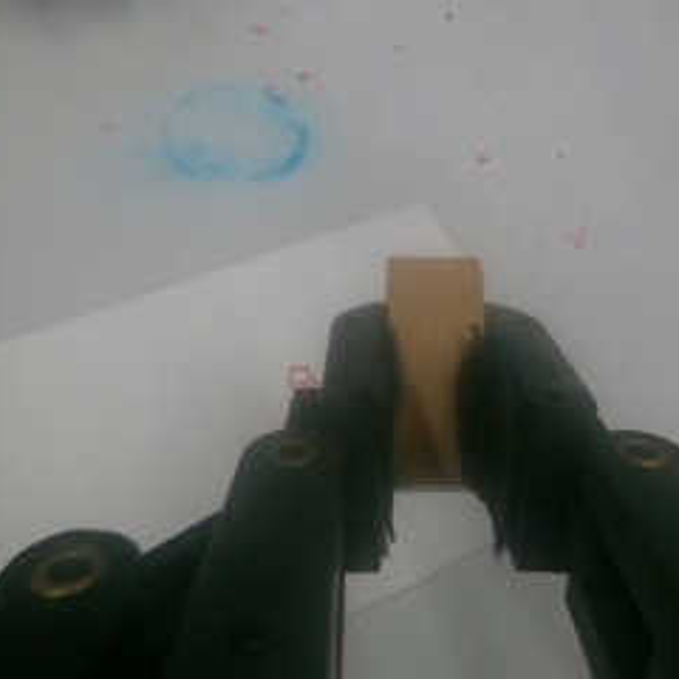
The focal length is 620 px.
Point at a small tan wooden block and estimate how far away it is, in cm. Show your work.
Location: (434, 357)
Edge pixels: (435, 258), (435, 488)
Size in the image = 488 - 258 = 230 px
Physical size ≈ 4.1 cm
Depth = focal length × physical size / size in the image = 620 × 4.1 / 230 = 11.1 cm
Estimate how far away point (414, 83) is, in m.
0.228
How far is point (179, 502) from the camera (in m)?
0.154
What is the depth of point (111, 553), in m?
0.063
